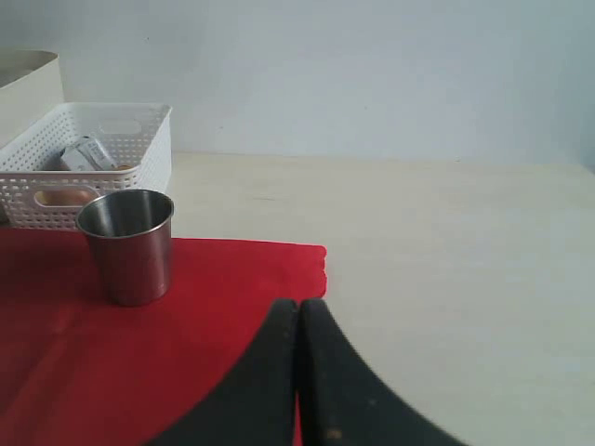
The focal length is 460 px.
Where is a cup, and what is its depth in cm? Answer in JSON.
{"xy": [125, 225], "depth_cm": 41.6}
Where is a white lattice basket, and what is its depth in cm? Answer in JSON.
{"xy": [133, 130], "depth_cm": 62.8}
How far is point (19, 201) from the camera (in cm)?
44.6
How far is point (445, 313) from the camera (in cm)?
41.1
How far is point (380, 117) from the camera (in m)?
0.658
